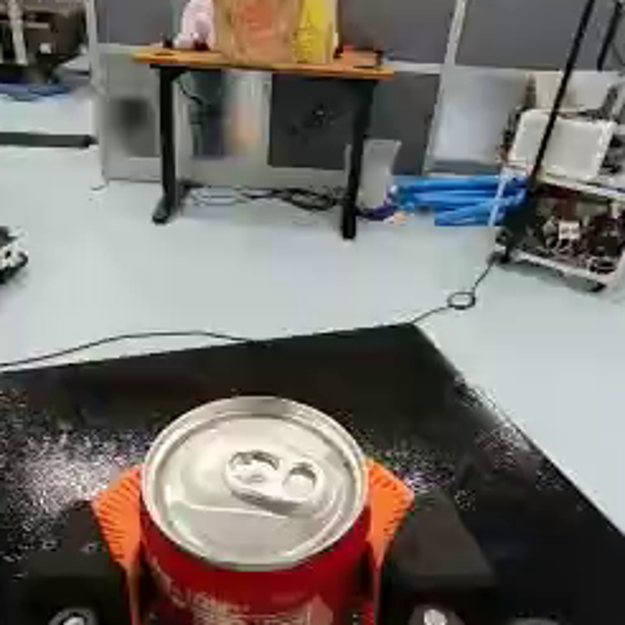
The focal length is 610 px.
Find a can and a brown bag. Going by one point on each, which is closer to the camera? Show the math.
Can: at (257, 476), depth ~ 14.6 cm
Brown bag: at (257, 3), depth ~ 225.6 cm
Depths: 14.6 < 225.6
Closer to the camera: can
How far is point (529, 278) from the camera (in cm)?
261.3
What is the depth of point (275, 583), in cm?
13.1
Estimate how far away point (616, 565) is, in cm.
32.0
